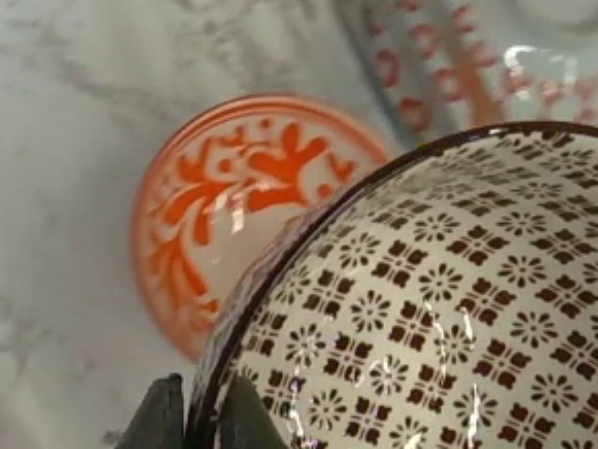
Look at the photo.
Q1. Next, the distance between the surface at column 316, row 89 and the surface at column 500, row 398. Answer in millimeters.
A1. Roughly 227 mm.

Q2. distance from camera to the surface at column 108, row 400? Answer in millimeters.
A2. Roughly 335 mm.

Q3. What's the range from the camera to the surface at column 489, row 237? Answer in millimeters.
A3. Roughly 176 mm.

Q4. At what distance from the camera does the surface at column 223, row 227 appear? Answer in millimeters.
A4. Roughly 348 mm.

Q5. Would you say the surface at column 316, row 89 sits under 900 mm away from the camera?
A5. Yes.

